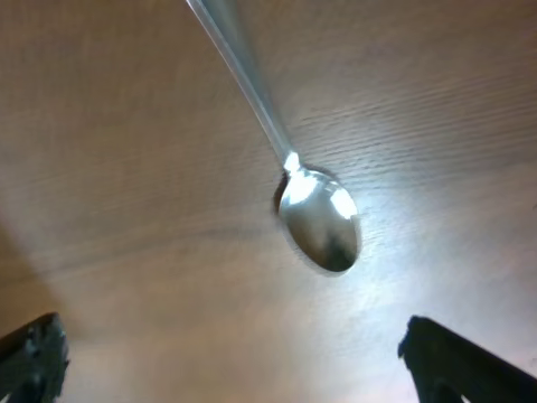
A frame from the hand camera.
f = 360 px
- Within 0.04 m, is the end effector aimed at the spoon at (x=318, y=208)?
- no
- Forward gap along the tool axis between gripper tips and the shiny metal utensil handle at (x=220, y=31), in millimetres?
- 113 mm
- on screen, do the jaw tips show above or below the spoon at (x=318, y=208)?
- below
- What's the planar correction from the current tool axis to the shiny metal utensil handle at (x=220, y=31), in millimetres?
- 7 mm left, then 72 mm up
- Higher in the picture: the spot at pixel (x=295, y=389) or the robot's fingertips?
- the robot's fingertips
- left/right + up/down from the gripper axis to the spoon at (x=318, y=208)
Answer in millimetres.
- 51 mm right, then 27 mm down
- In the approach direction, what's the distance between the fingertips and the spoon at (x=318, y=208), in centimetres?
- 13.0 cm
